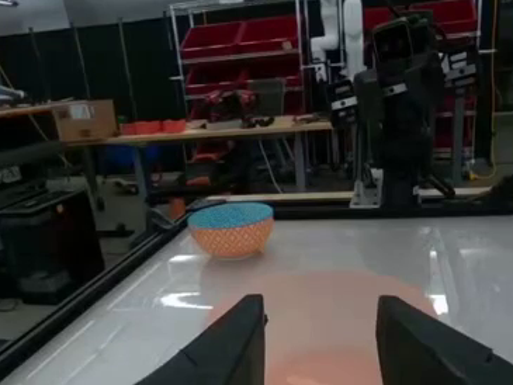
> Determine whether the peach-orange bowl at pixel (321, 377) is within 0.2 m of the end-effector fingertips. True or false?
False.
